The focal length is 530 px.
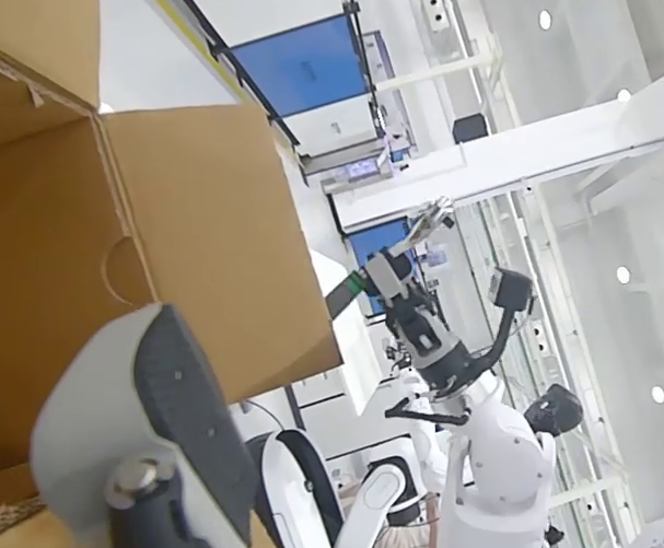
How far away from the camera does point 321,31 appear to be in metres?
3.947

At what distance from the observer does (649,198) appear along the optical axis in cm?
570.6

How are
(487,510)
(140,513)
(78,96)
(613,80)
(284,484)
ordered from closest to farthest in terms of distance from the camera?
1. (140,513)
2. (78,96)
3. (487,510)
4. (284,484)
5. (613,80)

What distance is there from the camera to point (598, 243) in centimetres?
657.0

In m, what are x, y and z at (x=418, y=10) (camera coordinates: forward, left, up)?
(6.391, -1.024, 3.161)

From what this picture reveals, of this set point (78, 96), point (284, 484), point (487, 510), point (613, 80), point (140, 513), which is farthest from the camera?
point (613, 80)

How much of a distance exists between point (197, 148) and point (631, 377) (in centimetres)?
723.1

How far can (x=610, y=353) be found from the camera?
634.9 cm

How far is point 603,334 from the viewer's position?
21.021 feet

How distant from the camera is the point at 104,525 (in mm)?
87

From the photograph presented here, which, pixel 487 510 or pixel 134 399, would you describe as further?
pixel 487 510

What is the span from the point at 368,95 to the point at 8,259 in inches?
190.81

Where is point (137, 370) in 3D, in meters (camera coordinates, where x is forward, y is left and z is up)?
(0.097, 0.033, -0.017)

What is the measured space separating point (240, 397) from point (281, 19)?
382.2cm

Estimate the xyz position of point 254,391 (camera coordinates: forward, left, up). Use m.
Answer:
(0.420, 0.059, -0.091)

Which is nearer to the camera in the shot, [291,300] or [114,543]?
[114,543]

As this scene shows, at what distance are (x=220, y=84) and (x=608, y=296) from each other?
208.61 inches

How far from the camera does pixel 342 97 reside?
194.02 inches

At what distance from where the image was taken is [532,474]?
48.1 centimetres

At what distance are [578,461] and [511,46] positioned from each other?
5624 mm

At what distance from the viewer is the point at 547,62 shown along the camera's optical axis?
6515 millimetres

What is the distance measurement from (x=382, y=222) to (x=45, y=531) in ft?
21.402
